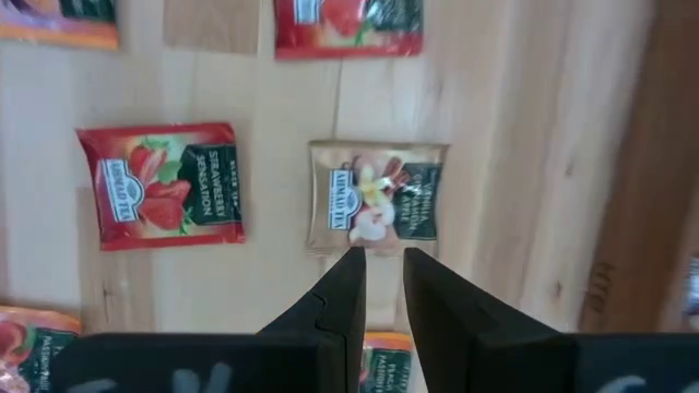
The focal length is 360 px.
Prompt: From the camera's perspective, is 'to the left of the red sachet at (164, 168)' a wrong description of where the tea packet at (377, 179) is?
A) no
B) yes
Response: B)

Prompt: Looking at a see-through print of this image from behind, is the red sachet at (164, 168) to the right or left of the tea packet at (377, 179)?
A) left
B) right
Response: B)

